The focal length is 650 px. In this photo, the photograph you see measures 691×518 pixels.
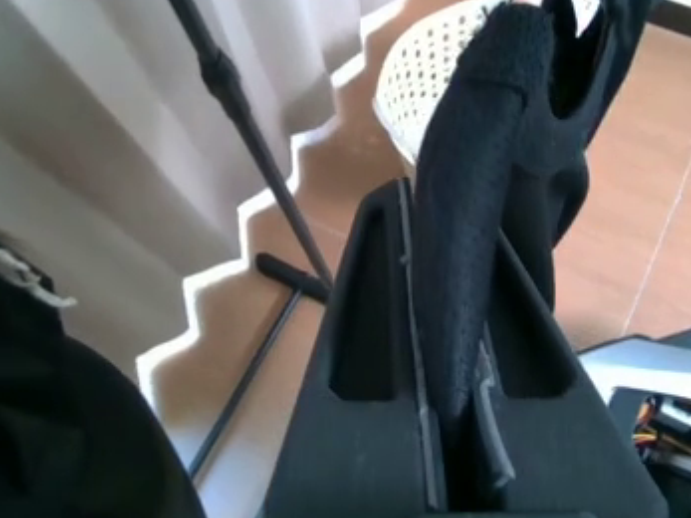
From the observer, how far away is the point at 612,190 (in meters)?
1.40

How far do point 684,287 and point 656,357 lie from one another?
0.36 metres

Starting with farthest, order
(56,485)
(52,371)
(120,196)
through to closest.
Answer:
(120,196), (52,371), (56,485)

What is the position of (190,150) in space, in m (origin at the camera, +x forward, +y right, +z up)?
(1.056, -0.252, 0.178)

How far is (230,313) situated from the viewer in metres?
1.42

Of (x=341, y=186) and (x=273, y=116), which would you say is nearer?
(x=273, y=116)

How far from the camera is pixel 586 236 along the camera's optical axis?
1366 millimetres

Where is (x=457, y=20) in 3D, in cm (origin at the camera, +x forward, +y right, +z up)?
(125.5, 22.0, 47.3)

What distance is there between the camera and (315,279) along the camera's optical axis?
1.38 meters

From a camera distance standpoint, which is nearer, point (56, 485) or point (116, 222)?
point (56, 485)

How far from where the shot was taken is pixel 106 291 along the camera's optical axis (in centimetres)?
106.5

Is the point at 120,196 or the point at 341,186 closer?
the point at 120,196

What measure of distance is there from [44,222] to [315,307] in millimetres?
639

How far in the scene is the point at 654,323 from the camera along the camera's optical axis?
1277mm

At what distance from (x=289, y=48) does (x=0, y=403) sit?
0.84 meters

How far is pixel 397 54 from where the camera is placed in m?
1.22

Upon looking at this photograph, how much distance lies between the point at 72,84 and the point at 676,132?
125.2 cm

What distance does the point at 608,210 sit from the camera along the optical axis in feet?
4.53

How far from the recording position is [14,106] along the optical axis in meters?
0.74

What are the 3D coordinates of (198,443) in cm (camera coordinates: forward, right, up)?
(132.7, -29.5, -36.8)

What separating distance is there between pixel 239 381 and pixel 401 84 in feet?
2.27

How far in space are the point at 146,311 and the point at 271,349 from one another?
28.4cm

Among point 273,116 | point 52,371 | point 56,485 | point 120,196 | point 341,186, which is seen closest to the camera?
point 56,485
